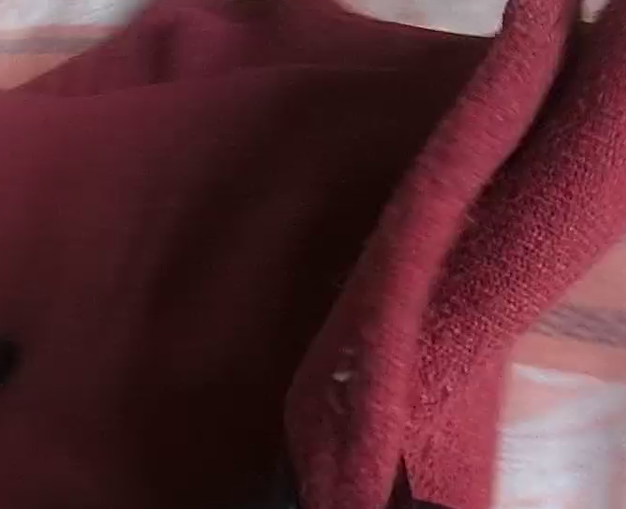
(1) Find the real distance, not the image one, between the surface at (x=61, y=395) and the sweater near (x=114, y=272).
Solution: 56 mm
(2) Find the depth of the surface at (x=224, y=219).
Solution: 215 mm
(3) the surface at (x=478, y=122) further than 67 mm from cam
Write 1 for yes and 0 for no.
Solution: 1
